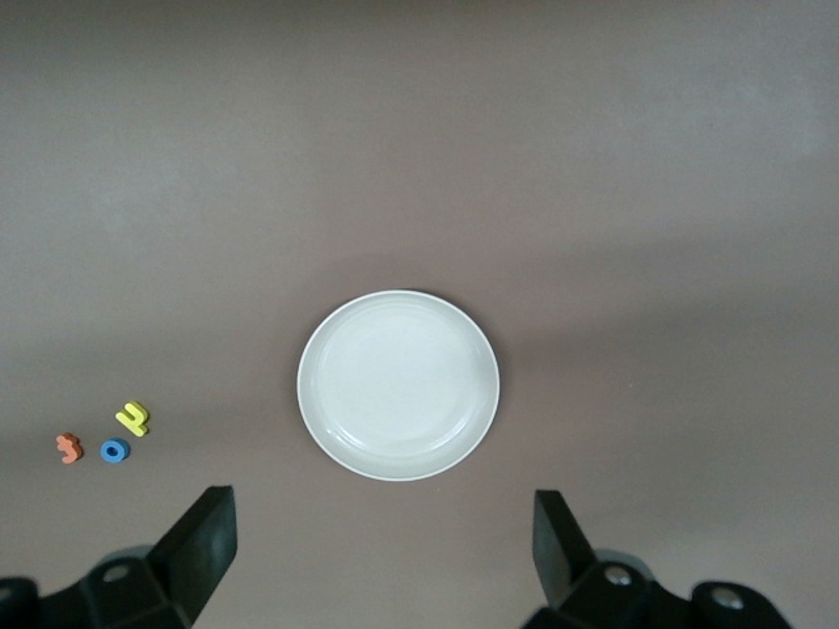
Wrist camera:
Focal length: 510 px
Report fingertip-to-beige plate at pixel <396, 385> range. 35.5 cm.
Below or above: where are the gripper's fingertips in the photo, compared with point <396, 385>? Below.
